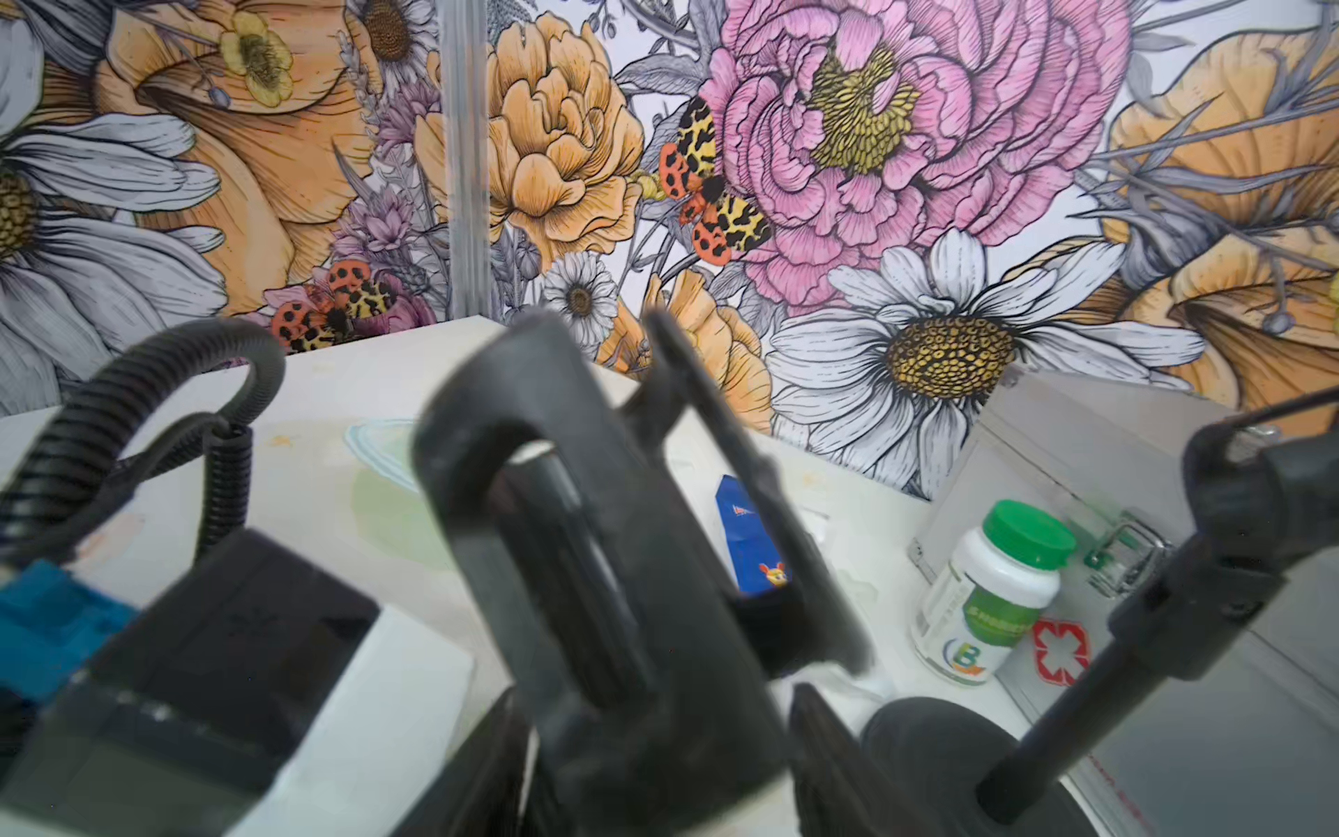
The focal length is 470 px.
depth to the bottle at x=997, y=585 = 26.4 centimetres.
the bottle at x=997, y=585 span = 10.9 centimetres.
